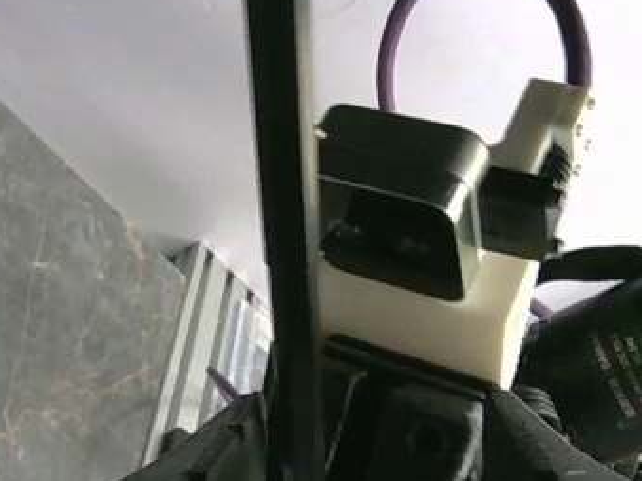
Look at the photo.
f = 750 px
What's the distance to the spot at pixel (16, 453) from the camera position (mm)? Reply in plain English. Relative to the camera, the spot at pixel (16, 453) sits at a depth of 431 millimeters.
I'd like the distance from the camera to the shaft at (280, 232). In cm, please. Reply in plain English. Looking through the camera, the shaft at (280, 232) is about 11.3 centimeters away.
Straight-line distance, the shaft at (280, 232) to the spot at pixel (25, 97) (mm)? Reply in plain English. The actual distance between the shaft at (280, 232) and the spot at pixel (25, 97) is close to 534 millimeters.
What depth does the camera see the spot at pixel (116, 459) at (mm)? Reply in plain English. Measured from the camera, the spot at pixel (116, 459) is 492 millimeters away.
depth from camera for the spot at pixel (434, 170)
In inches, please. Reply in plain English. The distance from the camera to the spot at pixel (434, 170) is 6.4 inches.
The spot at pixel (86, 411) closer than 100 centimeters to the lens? Yep.
